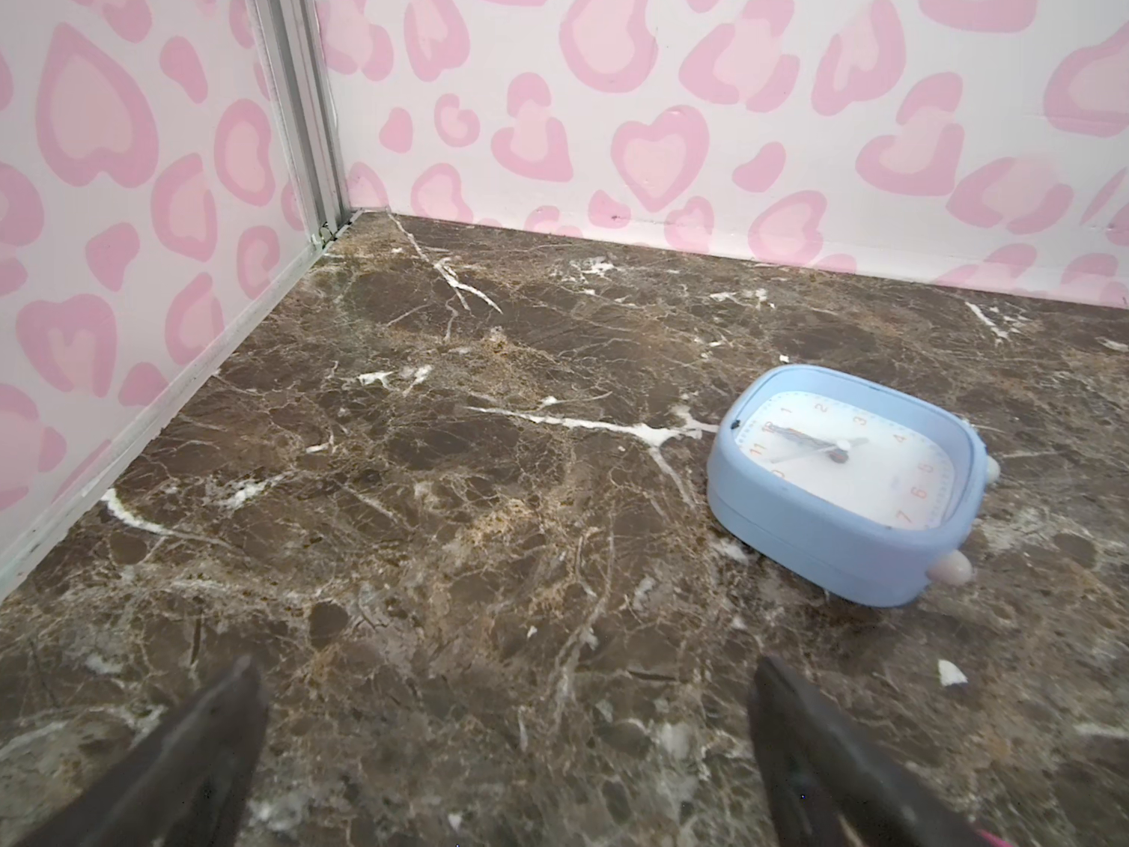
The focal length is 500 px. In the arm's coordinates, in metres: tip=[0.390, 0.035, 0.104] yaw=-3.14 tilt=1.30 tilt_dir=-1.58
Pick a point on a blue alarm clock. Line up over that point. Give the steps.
Blue alarm clock: pixel (844, 484)
Where the gripper would land: (490, 812)
Error right in the image ≈ 0.143 m
Error up in the image ≈ 0.092 m
Image right, in the arm's axes = (cos(yaw), sin(yaw)) = (cos(-3.14), sin(-3.14)) = (-1.000, -0.002)
Image up, in the arm's axes = (-sin(yaw), cos(yaw)) = (0.002, -1.000)
Move = error right * image right + error up * image up = 0.143 * (-1.000, -0.002) + 0.092 * (0.002, -1.000) = (-0.143, -0.092) m
Target = tip + move = (0.390, 0.035) + (-0.143, -0.092) = (0.247, -0.057) m
Distance to move = sqrt((-0.143)^2 + (-0.092)^2) = 0.170 m
Lined up before the move (within 0.02 m)? 0.170 >= 0.02, so no
